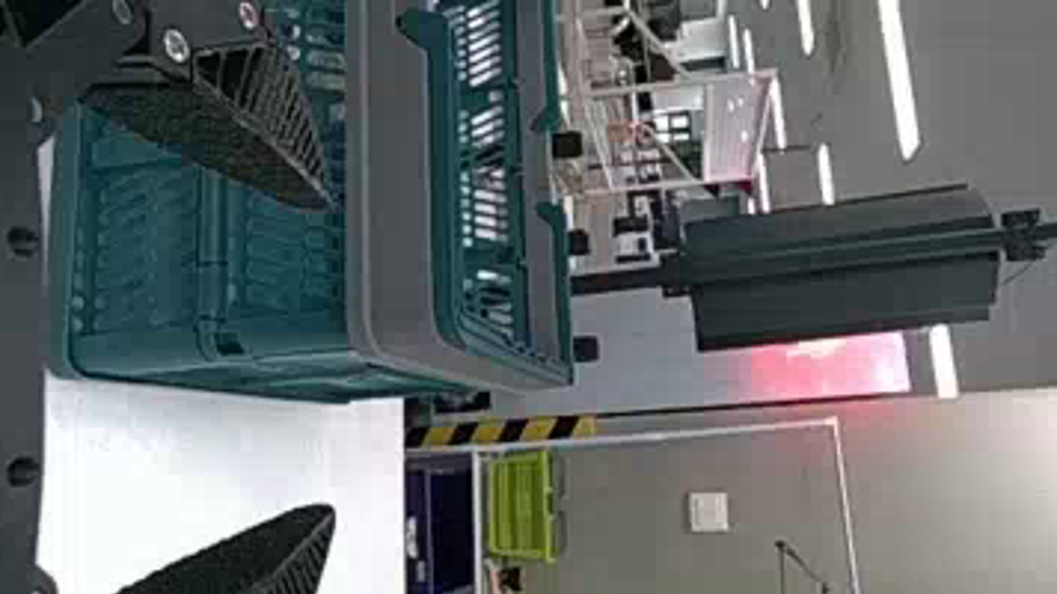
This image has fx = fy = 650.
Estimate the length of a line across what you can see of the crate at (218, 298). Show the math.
Real span ≈ 39.2 cm
Opposite edges: (54, 200), (547, 200)
Span in the image = 547 - 54 = 493 px
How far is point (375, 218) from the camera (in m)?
0.309
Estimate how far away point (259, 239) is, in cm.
33.4
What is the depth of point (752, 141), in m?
2.181
